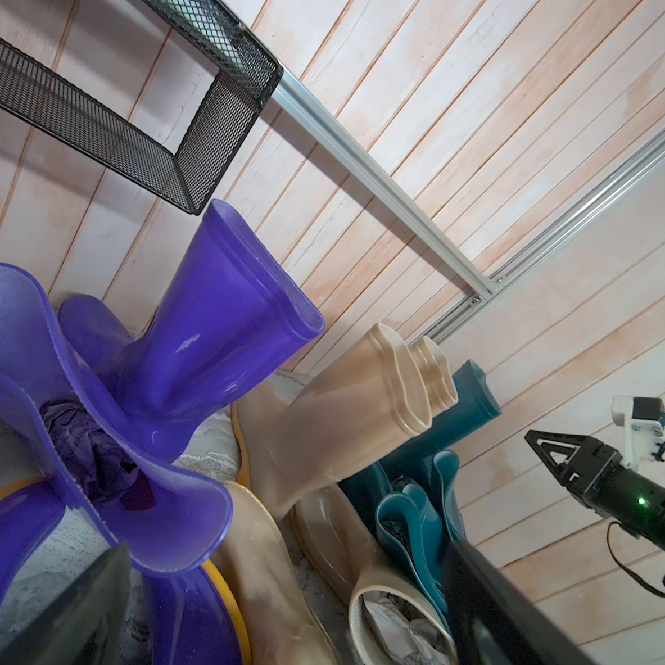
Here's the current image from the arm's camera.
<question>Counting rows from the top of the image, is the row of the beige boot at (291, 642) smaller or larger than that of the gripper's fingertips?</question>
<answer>larger</answer>
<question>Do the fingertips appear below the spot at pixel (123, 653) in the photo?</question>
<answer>no</answer>
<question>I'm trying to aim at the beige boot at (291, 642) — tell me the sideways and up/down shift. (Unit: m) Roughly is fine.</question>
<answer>right by 0.00 and down by 0.23</answer>
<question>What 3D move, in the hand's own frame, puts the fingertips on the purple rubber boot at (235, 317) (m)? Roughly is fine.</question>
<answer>left by 0.05, down by 0.05 and forward by 0.26</answer>
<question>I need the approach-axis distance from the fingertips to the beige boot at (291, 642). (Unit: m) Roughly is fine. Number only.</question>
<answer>0.10</answer>
